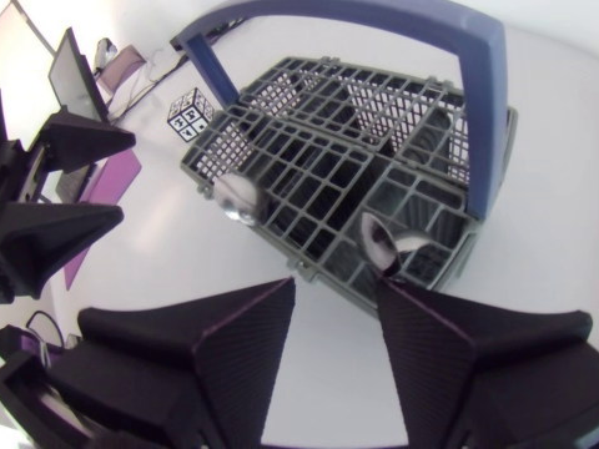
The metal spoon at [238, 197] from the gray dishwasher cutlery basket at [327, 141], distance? roughly 0.064m
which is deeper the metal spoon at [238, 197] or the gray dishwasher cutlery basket the gray dishwasher cutlery basket
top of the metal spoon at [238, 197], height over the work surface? It reaches 0.143m.
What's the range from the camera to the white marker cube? I'd say 0.406m.
